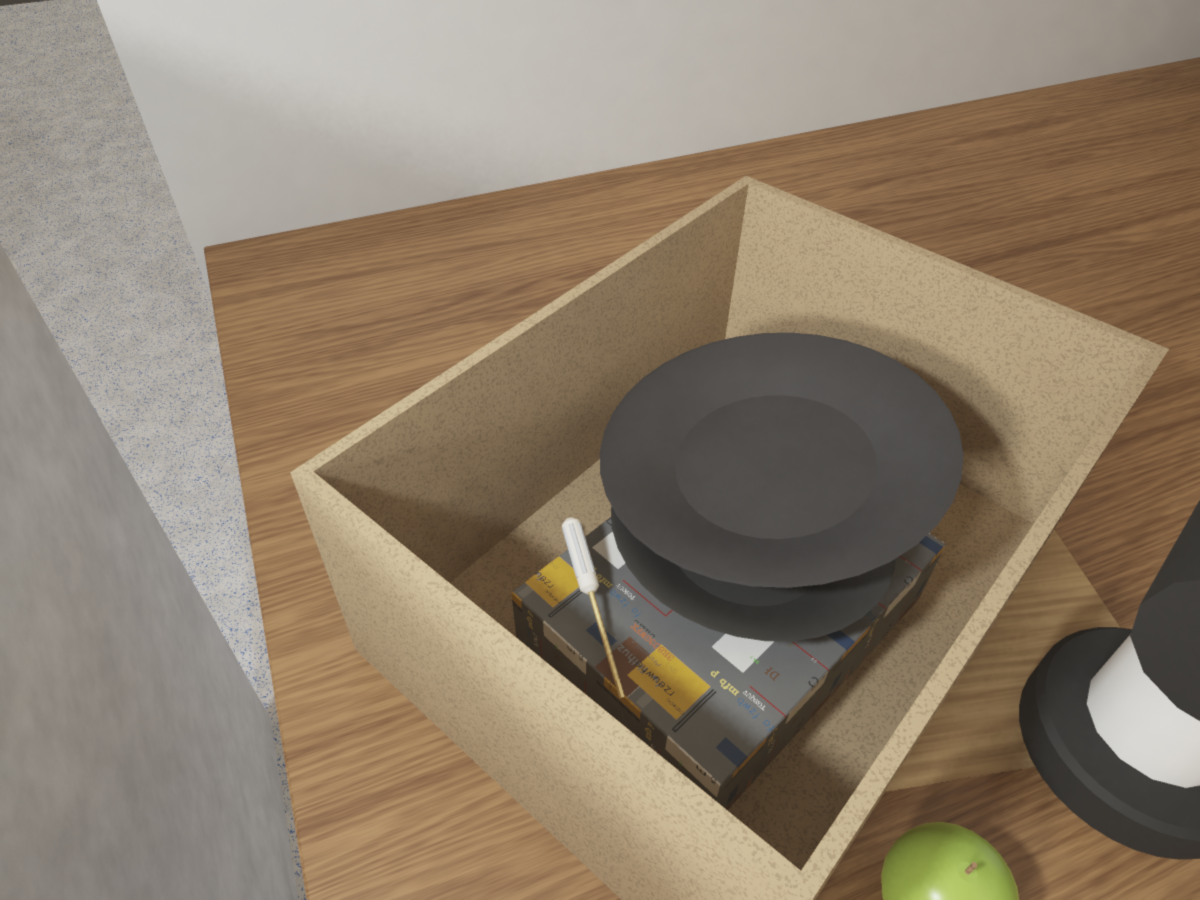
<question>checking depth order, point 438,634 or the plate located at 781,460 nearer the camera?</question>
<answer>Point 438,634</answer>
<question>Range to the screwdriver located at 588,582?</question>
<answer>48.4cm</answer>
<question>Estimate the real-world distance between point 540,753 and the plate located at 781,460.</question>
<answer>23.1cm</answer>
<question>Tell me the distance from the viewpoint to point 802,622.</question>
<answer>46.8cm</answer>
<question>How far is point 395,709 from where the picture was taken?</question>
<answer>52.3cm</answer>
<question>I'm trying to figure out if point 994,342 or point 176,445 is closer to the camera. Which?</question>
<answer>Point 994,342</answer>
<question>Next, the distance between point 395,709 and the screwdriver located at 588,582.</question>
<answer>15.0cm</answer>
